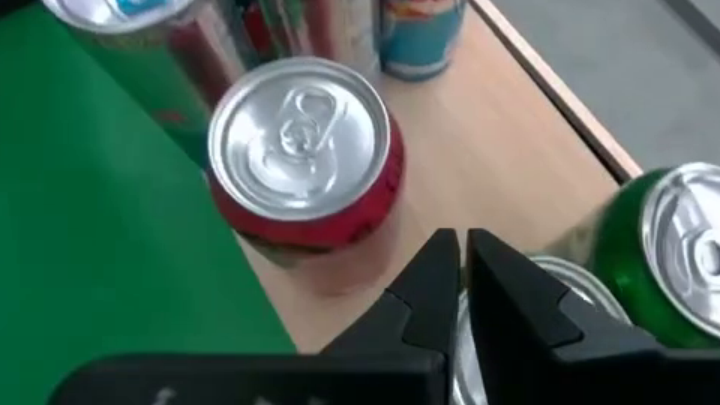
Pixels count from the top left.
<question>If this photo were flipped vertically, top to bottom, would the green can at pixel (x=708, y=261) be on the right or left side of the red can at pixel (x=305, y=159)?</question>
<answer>Right.</answer>
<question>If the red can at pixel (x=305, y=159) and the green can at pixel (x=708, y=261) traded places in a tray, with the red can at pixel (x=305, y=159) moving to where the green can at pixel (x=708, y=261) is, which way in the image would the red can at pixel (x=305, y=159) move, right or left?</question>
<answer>Right.</answer>
